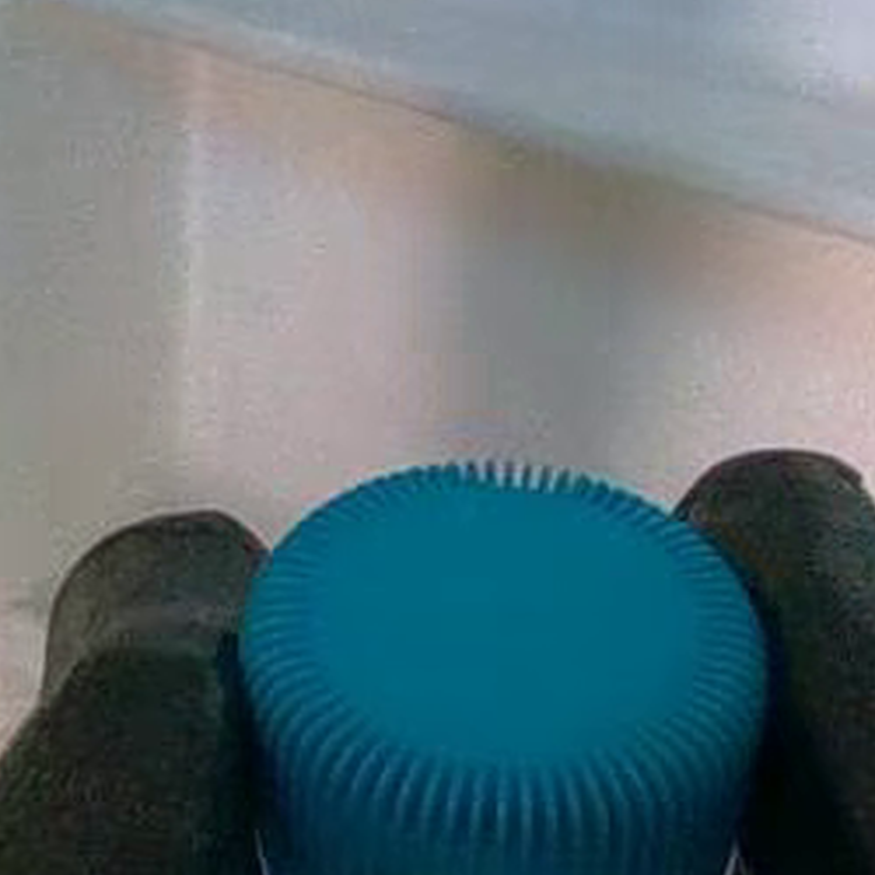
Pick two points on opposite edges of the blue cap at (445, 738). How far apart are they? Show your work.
Physical size ≈ 2.6 cm
Endpoints: (264, 738), (754, 738)
Size in pixels = 754 - 264 = 490 px
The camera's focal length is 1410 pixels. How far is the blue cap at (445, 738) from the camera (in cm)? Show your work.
Depth = focal length * physical size / size in pixels = 1410 * 2.6 / 490 = 7.5 cm
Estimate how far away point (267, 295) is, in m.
0.449
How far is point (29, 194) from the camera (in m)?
0.409
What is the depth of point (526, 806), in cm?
7.0
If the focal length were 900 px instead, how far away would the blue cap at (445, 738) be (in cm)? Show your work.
Depth = focal length * physical size / size in pixels = 900 * 2.6 / 490 = 4.8 cm
